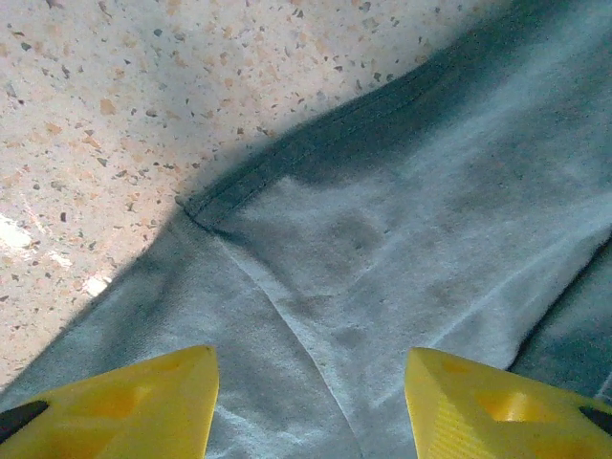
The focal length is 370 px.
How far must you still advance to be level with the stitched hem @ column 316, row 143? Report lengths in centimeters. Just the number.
6.5
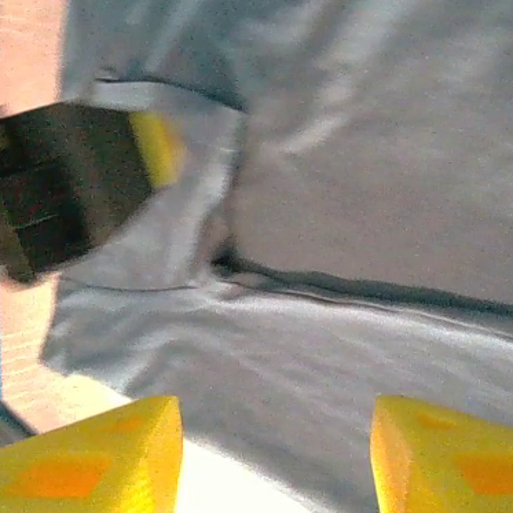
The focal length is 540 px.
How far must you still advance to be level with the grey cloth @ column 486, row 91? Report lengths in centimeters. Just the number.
14.2
